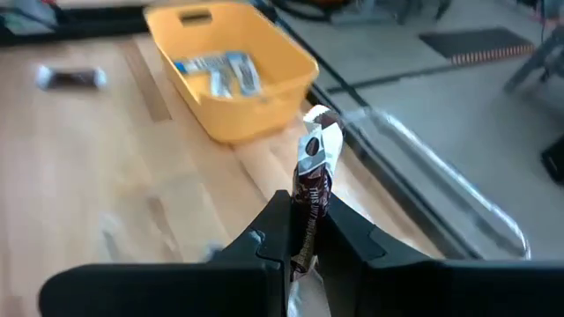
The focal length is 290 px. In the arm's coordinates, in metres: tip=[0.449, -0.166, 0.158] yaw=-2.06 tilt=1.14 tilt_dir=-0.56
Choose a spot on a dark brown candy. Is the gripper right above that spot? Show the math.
Dark brown candy: pixel (310, 188)
Where the gripper would land: (309, 206)
Gap right in the image ≈ -0.005 m
Gap up in the image ≈ -0.010 m, ignoring height (the point only appears above the landing spot because of the viewpoint)
Image right, in the arm's axes = (cos(yaw), sin(yaw)) = (cos(-2.06), sin(-2.06)) = (-0.470, -0.883)
Image up, in the arm's axes = (-sin(yaw), cos(yaw)) = (0.883, -0.470)
Move = gap right × image right + gap up × image up = -0.005 × (-0.470, -0.883) + (-0.010) × (0.883, -0.470) = (-0.006, 0.009) m
Target = tip + move = (0.449, -0.166) + (-0.006, 0.009) = (0.443, -0.157) m
Length of the move = √((-0.006)² + 0.009²) = 0.011 m
Lined up (within 0.02 m)? 0.011 < 0.02, so yes
